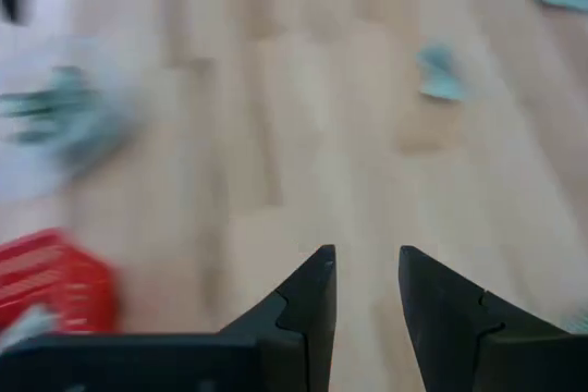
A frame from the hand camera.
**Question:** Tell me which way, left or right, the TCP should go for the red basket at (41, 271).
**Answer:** left

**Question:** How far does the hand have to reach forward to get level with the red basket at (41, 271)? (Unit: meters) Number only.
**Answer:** 0.105

